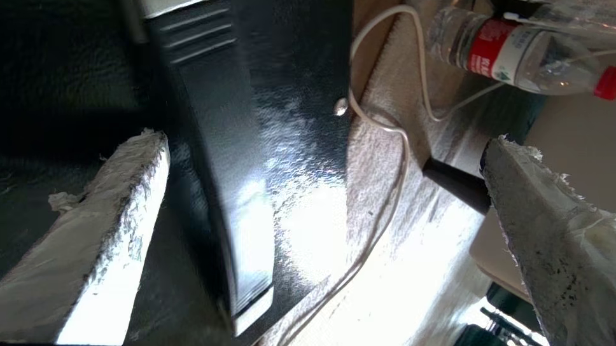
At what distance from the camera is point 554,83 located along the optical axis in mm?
419

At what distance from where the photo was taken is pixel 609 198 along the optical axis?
0.496 meters

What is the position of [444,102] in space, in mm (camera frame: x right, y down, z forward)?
(195, -102, 596)

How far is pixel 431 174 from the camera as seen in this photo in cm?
63.6

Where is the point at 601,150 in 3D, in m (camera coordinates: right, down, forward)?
(0.352, -0.027, 0.502)

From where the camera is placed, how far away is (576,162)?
520 mm

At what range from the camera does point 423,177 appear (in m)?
0.662

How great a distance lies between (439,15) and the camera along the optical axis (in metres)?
0.501

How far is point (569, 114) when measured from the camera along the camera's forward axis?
0.525 metres

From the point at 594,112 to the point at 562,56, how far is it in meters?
0.145

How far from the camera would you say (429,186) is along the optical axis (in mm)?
692

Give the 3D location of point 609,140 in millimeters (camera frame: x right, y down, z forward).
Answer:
(358, -38, 498)

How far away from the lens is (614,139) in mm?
494
